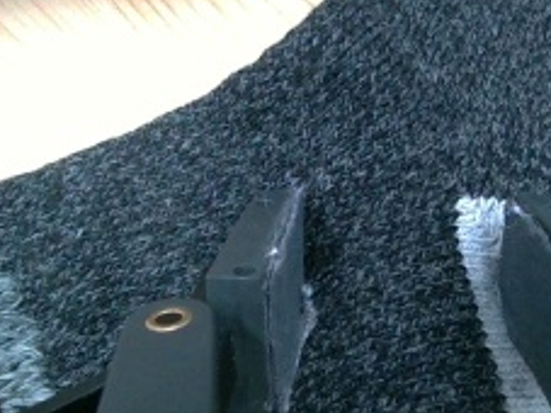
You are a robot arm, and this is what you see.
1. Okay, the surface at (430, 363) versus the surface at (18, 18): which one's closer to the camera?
surface at (430, 363)
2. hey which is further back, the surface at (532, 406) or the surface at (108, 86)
surface at (108, 86)
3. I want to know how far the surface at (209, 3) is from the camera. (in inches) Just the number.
6.5
